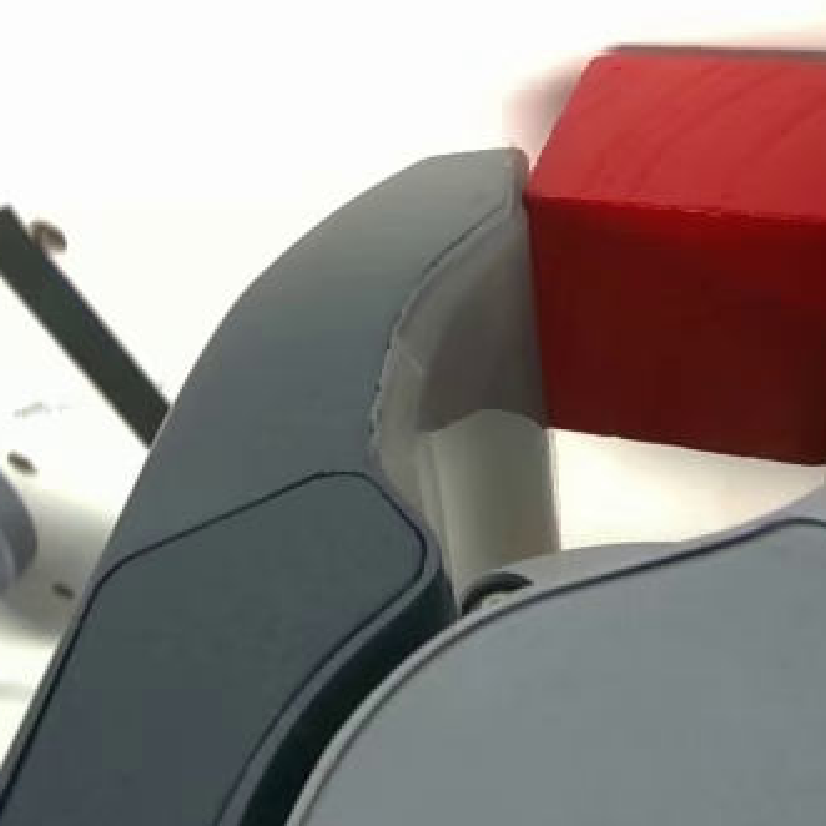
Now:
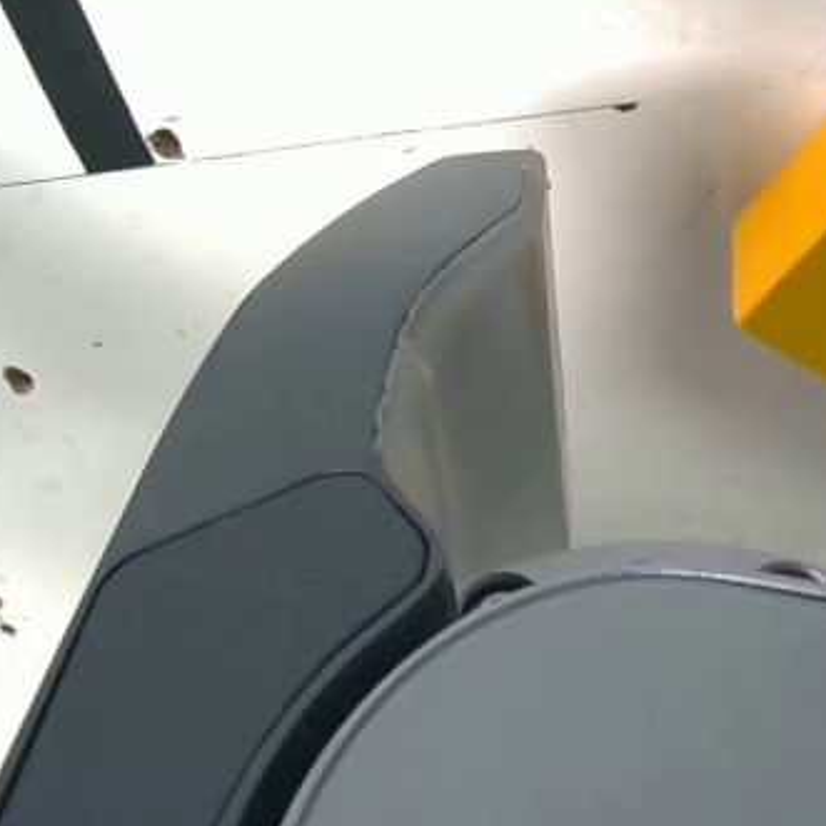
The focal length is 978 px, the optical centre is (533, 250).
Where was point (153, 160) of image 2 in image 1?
hidden
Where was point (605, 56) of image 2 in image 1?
hidden
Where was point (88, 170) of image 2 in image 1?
hidden
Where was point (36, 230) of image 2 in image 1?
hidden
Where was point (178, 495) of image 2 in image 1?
on the gripper
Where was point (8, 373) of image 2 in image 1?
hidden
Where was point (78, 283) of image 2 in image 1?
hidden
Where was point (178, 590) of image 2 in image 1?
on the gripper
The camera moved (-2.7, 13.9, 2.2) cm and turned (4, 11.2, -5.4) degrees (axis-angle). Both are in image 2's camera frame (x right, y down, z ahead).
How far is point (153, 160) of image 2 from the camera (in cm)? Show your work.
Same point in image 1: hidden, so can't triangulate
Estimated depth: about 23.7 cm
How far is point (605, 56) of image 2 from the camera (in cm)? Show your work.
Same point in image 1: hidden, so can't triangulate
Estimated depth: about 20.5 cm
